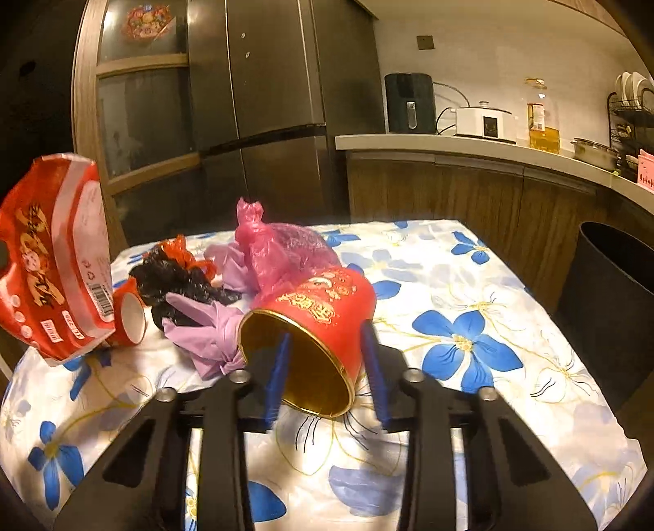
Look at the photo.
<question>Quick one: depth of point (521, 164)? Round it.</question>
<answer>The distance between the lens and point (521, 164) is 54 centimeters.</answer>
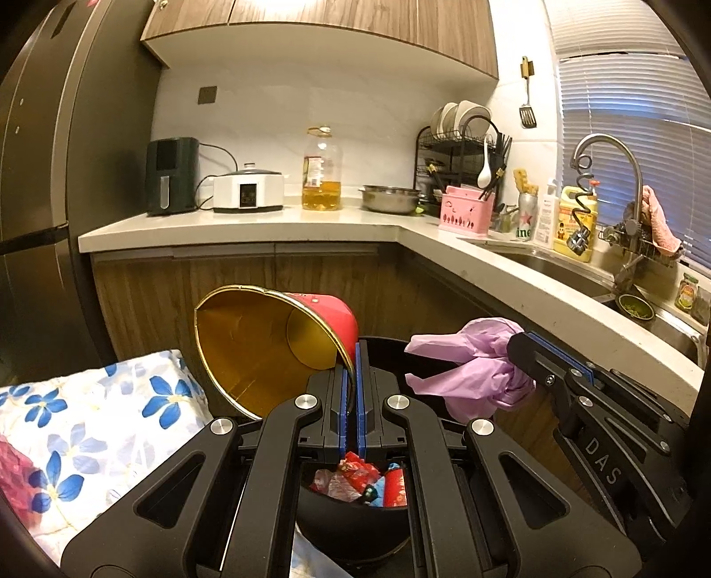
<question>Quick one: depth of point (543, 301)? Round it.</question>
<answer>The distance between the lens and point (543, 301) is 30 centimeters.</answer>
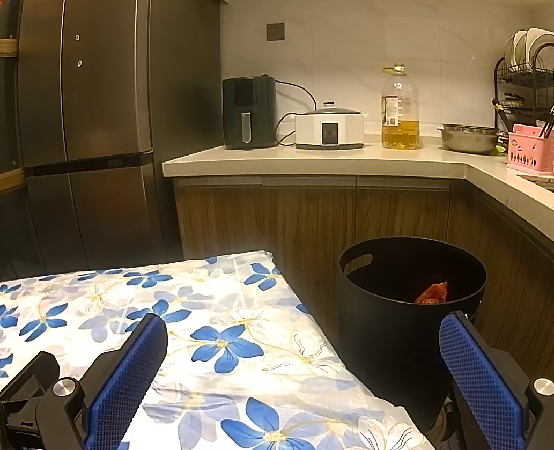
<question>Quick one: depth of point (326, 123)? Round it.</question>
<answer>The distance between the lens and point (326, 123) is 116 centimeters.</answer>
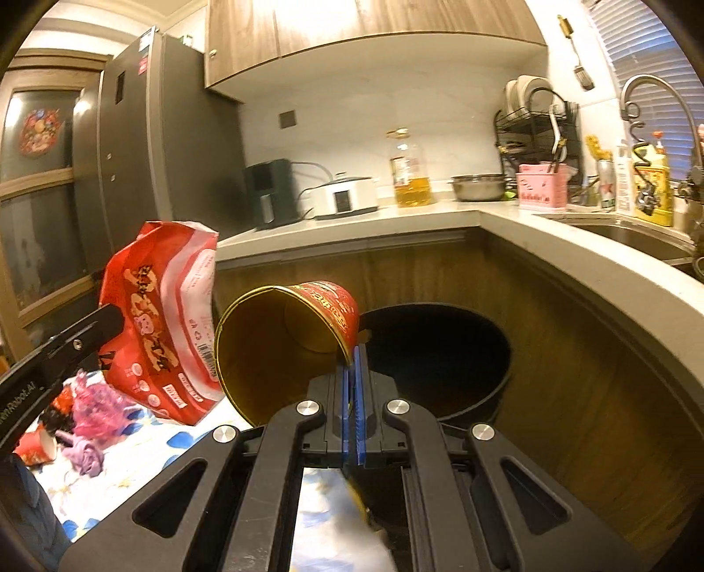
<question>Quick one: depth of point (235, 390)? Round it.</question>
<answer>The distance between the lens and point (235, 390) is 12 centimeters.</answer>
